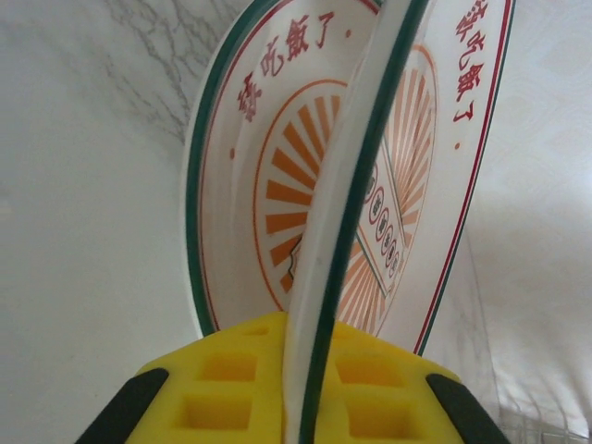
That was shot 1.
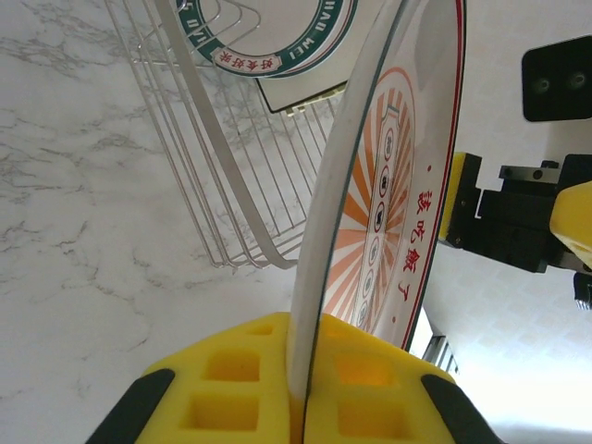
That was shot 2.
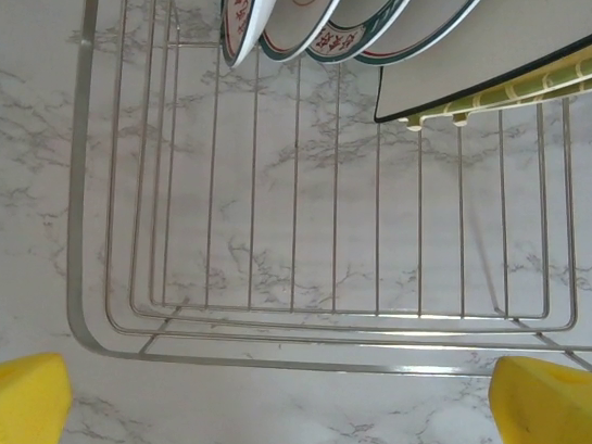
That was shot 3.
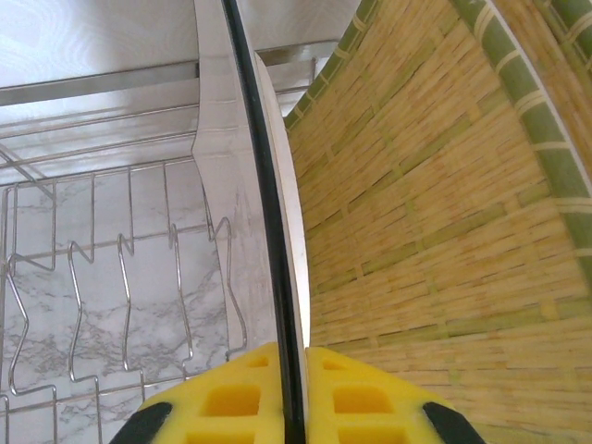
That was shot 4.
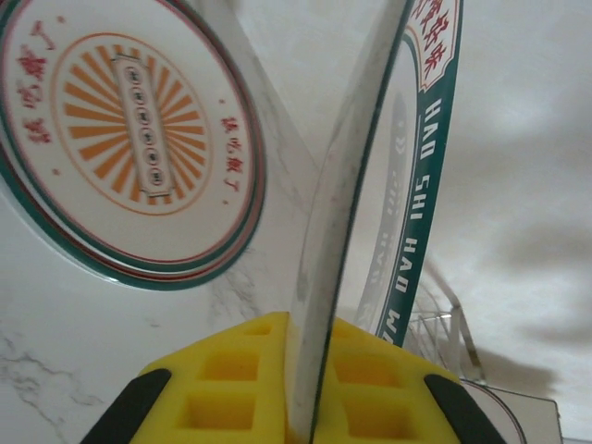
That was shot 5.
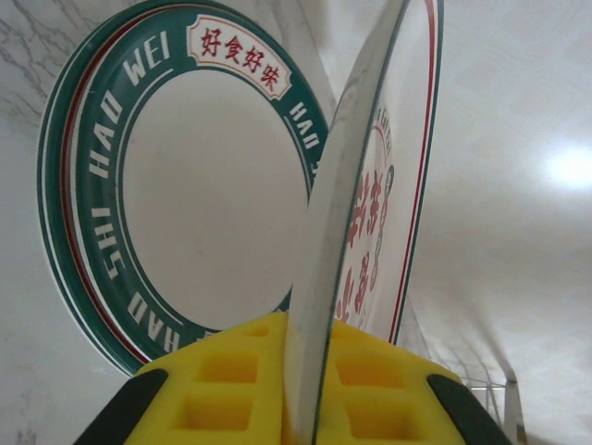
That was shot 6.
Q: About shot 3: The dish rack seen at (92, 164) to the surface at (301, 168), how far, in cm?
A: ~16.5 cm
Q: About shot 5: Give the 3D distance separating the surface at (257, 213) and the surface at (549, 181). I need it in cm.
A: They're about 31.5 cm apart.
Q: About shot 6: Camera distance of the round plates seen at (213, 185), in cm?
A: The camera is 18.2 cm from the round plates seen at (213, 185).
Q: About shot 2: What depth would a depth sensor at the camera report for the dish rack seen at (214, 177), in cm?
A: Roughly 37.1 cm from the viewpoint.
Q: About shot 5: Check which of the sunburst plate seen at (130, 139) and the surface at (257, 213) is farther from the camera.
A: The surface at (257, 213).
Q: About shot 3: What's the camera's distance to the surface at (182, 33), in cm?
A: 34.0 cm.
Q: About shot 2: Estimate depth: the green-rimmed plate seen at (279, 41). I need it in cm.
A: 38.1 cm.
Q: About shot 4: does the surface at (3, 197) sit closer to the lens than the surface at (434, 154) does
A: No.
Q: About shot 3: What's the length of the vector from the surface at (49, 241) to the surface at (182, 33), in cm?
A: 19.8 cm or so.
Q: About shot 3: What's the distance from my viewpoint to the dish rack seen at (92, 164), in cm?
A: Estimated at 32.9 cm.
